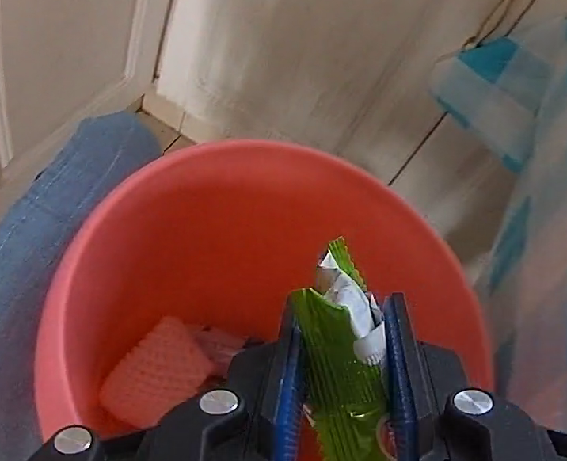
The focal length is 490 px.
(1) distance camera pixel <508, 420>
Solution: 0.070 m
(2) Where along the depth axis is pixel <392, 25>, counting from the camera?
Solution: 0.534 m
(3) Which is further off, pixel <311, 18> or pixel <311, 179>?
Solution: Pixel <311, 18>
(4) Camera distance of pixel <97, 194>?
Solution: 0.249 m
